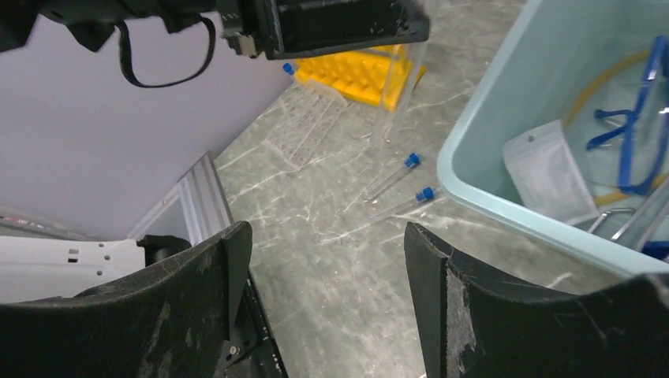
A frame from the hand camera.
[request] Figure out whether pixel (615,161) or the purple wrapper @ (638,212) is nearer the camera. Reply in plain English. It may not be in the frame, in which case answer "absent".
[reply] absent
[request] grey marbled table visible? Reply YES or NO.
[reply] YES
